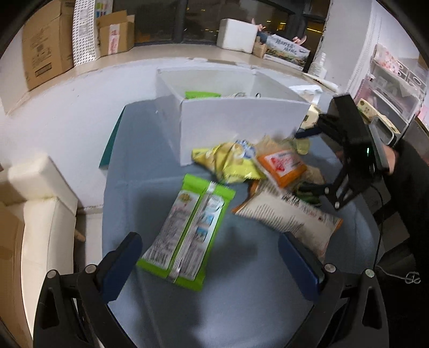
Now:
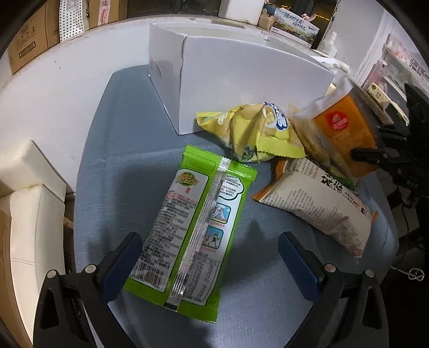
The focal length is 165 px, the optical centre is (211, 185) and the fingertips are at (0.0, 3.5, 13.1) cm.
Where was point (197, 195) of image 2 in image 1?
[191, 208]
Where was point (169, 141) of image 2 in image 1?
[173, 170]
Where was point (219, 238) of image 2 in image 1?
[204, 235]
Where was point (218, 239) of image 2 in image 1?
[204, 236]
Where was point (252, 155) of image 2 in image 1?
[228, 179]
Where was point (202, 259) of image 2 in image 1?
[192, 248]
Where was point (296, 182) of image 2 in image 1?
[263, 199]
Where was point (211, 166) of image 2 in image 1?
[202, 189]
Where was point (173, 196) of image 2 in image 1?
[176, 208]
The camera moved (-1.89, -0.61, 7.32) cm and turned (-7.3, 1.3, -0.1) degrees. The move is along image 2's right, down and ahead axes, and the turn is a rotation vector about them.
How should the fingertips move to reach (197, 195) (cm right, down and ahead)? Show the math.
Same point in image 1: (191, 208)
Lens distortion: small
Corrected for the turn = (191, 208) rotated by (7.3, -1.3, 0.1) degrees = (187, 187)
Disparity in x = 187 - 197 = -10 px
Pixels from centre = 187 - 211 = -24 px
Depth = (focal length × move right - pixels from centre × move ahead) / disparity = (165 × (-1.89) - (-24) × 7.32) / (-10) = (-311.85 - (-175.68)) / (-10) = -136.17 / (-10) = 13.6 cm
Right of the camera = (x - centre x) × depth / focal length = (197 - 211) × 13.6 / 165 = -1.2 cm
Down from the camera = (y - centre y) × depth / focal length = (195 - 185) × 13.6 / 165 = 0.8 cm
Offset = (right, down, depth) - fingertips = (-1.2, 0.8, 13.6) - (0.0, 3.5, 13.1) = (-1.2, -2.7, 0.5) cm
Between the fingers? no
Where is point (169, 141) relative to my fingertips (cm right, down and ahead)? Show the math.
Same point in image 1: (173, 170)
Lens distortion: small
Corrected for the turn = (173, 170) rotated by (7.3, -1.3, 0.1) degrees = (168, 148)
Disparity in y = 148 - 141 = 7 px, too small to triangulate
Estimated depth ≈ 18.4 cm
Right of the camera ≈ -4.9 cm
Down from the camera ≈ -5.2 cm
Offset = (right, down, depth) - fingertips = (-4.9, -5.2, 18.4) - (0.0, 3.5, 13.1) = (-4.9, -8.7, 5.3) cm
Between the fingers? no
